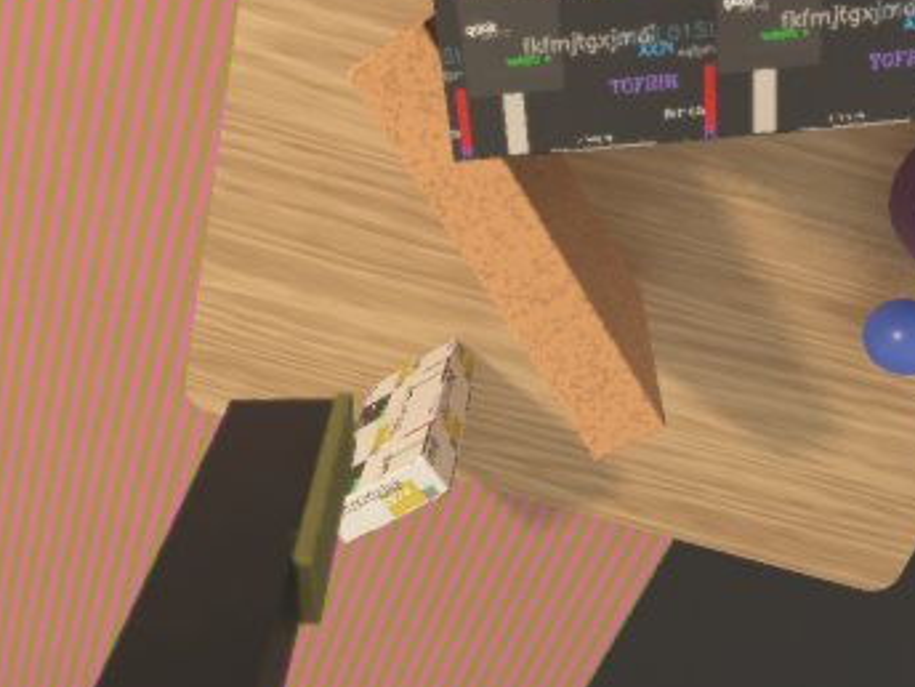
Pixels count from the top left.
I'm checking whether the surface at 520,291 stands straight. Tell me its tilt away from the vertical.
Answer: about 90°
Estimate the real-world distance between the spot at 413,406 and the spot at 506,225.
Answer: about 13.9 cm
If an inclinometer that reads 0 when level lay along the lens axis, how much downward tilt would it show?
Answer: about 62°
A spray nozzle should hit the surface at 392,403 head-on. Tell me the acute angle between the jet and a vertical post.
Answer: about 90°
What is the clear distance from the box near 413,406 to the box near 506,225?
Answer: about 6.2 cm
